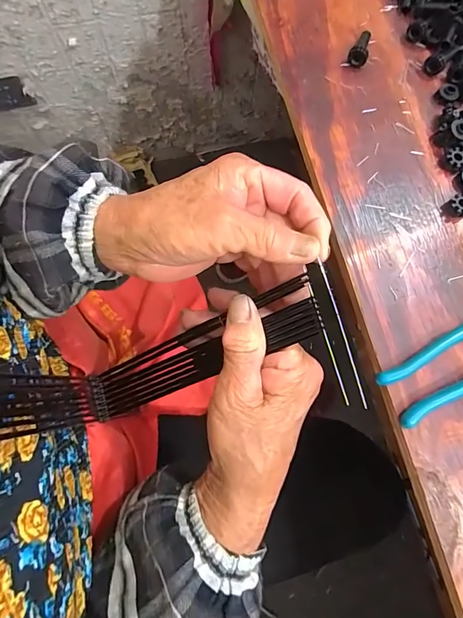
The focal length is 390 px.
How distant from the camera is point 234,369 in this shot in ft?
0.767

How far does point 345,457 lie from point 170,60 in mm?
826

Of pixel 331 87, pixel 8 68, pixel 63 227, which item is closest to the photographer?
pixel 63 227

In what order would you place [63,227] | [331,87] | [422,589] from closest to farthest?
[63,227] → [331,87] → [422,589]

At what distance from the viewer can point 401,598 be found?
0.939m

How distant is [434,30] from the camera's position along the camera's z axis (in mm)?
341

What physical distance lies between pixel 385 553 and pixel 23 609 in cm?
94.9

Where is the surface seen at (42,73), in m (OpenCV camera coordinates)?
(-0.389, -0.493, 0.750)

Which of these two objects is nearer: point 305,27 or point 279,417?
point 279,417

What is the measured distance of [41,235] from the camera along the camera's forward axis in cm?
21.4

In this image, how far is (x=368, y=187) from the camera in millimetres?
323

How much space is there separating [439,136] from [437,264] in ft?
0.381

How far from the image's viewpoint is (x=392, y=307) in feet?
1.014

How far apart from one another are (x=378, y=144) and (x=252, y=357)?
0.231 m

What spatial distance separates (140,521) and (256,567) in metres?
0.076

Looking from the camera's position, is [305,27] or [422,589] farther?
[422,589]

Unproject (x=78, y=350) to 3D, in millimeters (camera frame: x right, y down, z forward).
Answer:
(-131, 30, 350)

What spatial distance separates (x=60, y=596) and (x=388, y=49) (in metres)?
0.483

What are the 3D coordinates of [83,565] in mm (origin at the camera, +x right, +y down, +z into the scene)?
(-89, 150, 267)

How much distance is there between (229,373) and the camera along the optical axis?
9.23 inches

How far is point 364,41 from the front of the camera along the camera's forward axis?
0.336 metres

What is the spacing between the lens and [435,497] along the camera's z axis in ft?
0.939

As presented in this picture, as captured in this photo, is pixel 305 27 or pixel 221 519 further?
pixel 305 27
